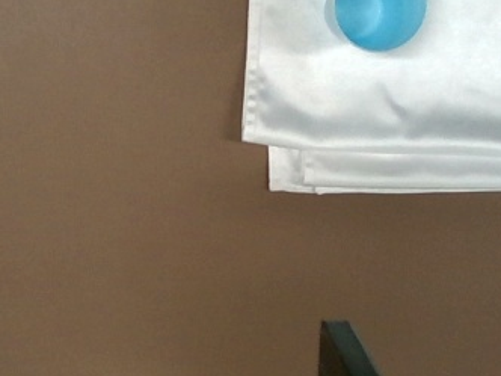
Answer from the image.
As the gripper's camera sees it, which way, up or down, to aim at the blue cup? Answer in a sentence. For pointing at the blue cup, the required shift in the wrist image is up.
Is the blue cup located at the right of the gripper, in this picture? yep
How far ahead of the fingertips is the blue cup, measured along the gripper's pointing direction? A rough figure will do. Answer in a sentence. In the gripper's forward direction, the gap from the tips to the blue cup measures 34 centimeters.
